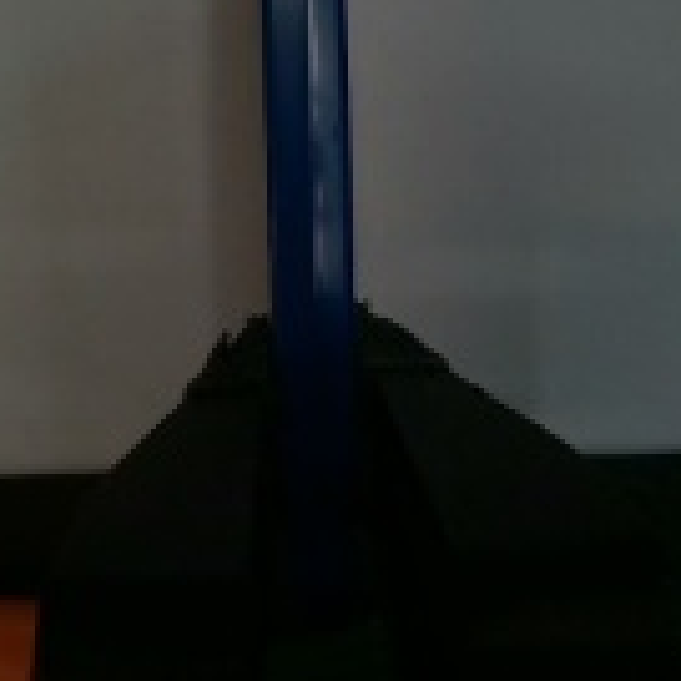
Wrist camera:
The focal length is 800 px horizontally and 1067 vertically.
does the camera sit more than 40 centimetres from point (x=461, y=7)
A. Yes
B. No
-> B
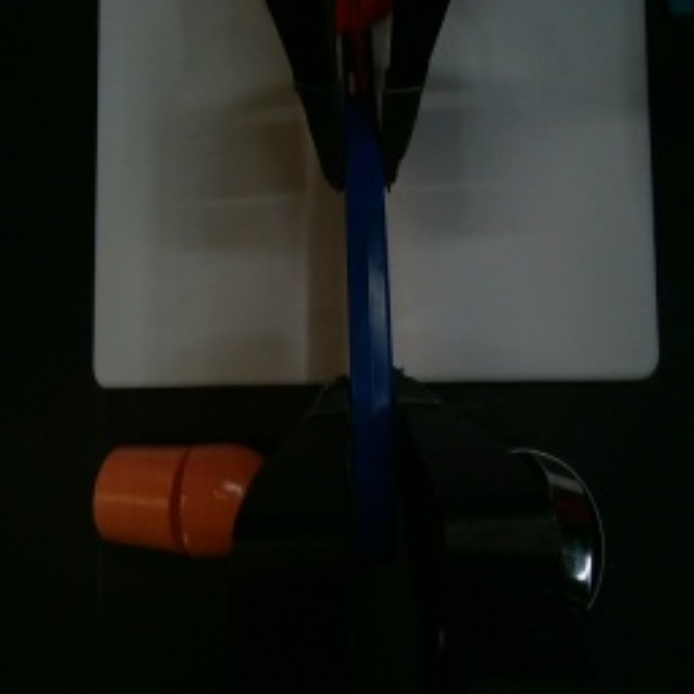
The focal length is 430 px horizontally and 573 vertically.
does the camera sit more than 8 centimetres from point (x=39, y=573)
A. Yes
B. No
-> A
